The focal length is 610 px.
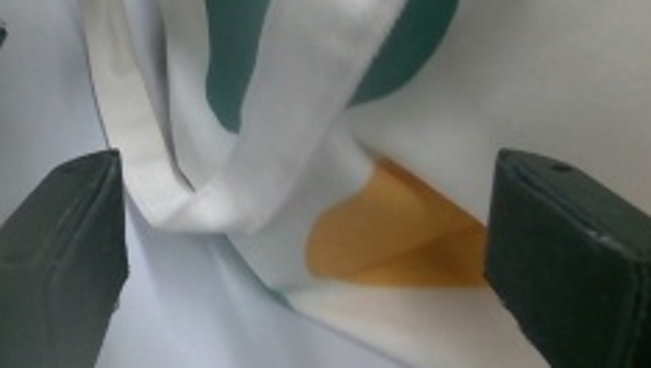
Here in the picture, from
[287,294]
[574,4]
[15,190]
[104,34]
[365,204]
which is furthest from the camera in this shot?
[104,34]

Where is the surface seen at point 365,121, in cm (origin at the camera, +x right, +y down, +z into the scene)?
(1.1, -1.9, 18.1)

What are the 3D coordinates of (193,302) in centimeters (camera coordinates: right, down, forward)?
(-5.1, 4.5, 23.0)

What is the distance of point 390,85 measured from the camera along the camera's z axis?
0.572 feet

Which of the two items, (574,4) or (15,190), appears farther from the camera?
(15,190)

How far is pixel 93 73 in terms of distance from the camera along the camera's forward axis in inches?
11.30

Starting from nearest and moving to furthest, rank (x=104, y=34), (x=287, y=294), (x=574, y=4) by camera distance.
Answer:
1. (x=574, y=4)
2. (x=287, y=294)
3. (x=104, y=34)

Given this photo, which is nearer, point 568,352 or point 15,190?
point 568,352

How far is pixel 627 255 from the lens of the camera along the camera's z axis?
2.99 inches

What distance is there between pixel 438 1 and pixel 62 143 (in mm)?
192

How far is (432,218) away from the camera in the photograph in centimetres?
21.0

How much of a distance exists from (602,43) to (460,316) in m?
0.104

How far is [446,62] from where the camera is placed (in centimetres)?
17.1

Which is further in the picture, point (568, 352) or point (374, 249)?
point (374, 249)

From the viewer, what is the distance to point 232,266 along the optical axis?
0.778 ft

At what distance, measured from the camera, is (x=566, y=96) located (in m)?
0.168

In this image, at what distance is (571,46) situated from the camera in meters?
0.162

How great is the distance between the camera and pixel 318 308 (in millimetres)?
223

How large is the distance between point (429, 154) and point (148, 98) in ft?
0.497

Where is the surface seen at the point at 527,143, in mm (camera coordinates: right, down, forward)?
(55, -12, 175)

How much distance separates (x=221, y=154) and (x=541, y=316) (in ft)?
0.475

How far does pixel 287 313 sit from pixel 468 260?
0.068 meters

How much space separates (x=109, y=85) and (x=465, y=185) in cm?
18.2
